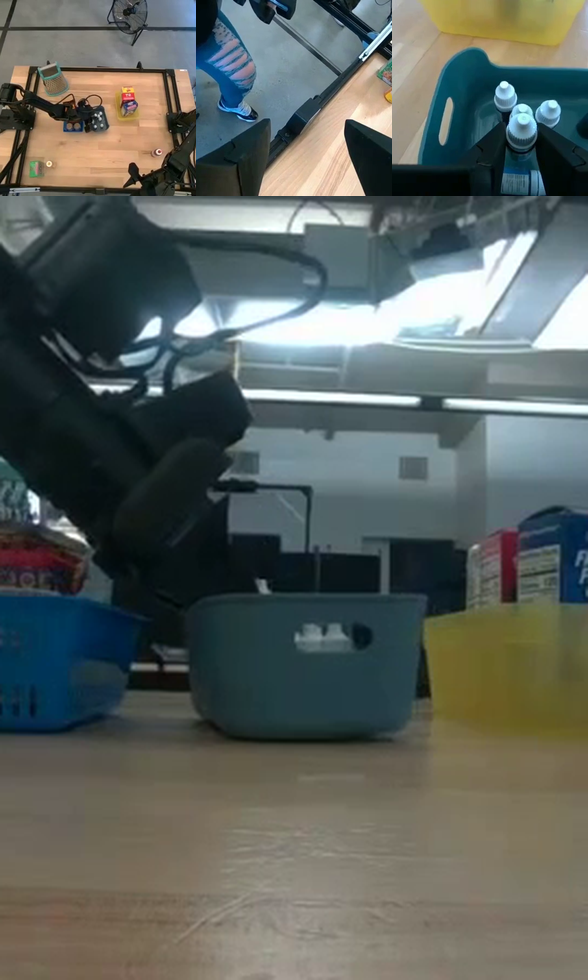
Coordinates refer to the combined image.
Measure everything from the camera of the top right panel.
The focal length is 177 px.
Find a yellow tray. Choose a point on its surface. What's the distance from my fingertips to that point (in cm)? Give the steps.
Where the fingertips would meet: at (519, 130), depth ≈ 11.0 cm
Yellow tray: at (507, 24), depth ≈ 20.3 cm
Forward = object depth - fingertip depth = 20.3 - 11.0 = 9.3 cm
Right of the fingertips ≈ -0.5 cm
Down from the fingertips ≈ -10.6 cm
Total distance = √(forward² + right² + down²) = √(9.3² + (-0.5)² + (-10.6)²) = 14.1 cm
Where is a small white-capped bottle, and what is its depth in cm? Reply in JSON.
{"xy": [521, 130], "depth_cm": 8.4}
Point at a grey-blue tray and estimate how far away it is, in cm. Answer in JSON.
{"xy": [455, 81], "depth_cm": 12.9}
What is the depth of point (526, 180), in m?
0.121
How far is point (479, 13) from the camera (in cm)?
19.5
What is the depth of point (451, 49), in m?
0.217
